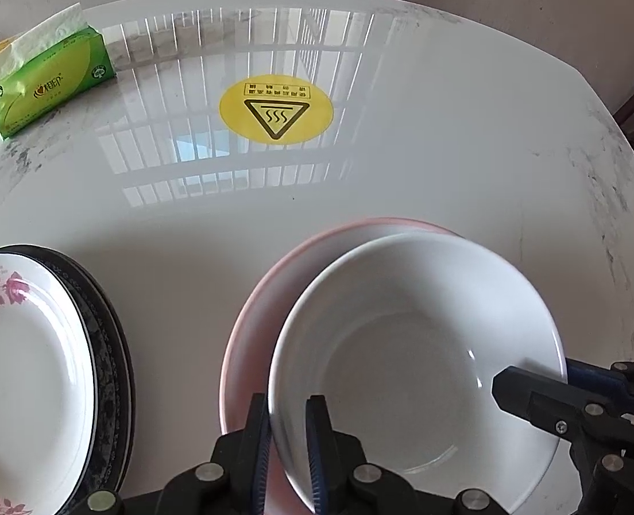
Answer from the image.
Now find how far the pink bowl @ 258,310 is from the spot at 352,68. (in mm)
311 millimetres
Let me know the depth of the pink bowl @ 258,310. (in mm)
130 millimetres
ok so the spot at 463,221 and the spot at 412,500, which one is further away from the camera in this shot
the spot at 463,221
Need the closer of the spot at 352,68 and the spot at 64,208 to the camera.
the spot at 64,208
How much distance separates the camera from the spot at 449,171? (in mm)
293 millimetres
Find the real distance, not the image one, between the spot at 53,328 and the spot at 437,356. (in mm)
212 millimetres
